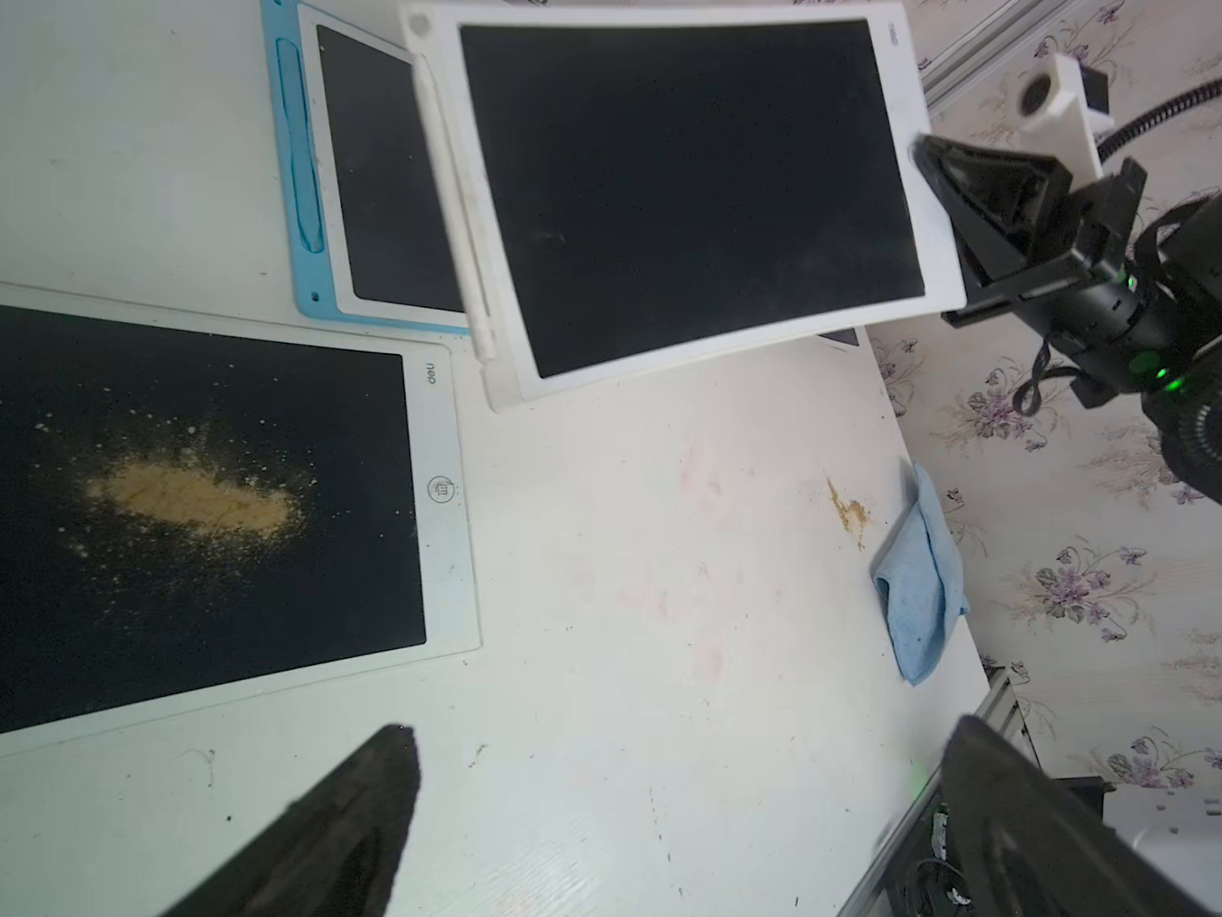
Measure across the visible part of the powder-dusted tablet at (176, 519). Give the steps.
Real span: about 13.5 cm
Edges: (176, 329), (176, 694)
Span in pixels = 694 - 329 = 365 px
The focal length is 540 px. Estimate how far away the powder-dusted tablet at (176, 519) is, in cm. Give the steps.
Depth = focal length * real span / span in pixels = 540 * 13.5 / 365 = 20.0 cm
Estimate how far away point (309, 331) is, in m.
0.260
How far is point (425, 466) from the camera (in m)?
0.277
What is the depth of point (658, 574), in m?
0.362
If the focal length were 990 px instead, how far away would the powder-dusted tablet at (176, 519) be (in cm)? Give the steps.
Depth = focal length * real span / span in pixels = 990 * 13.5 / 365 = 36.6 cm
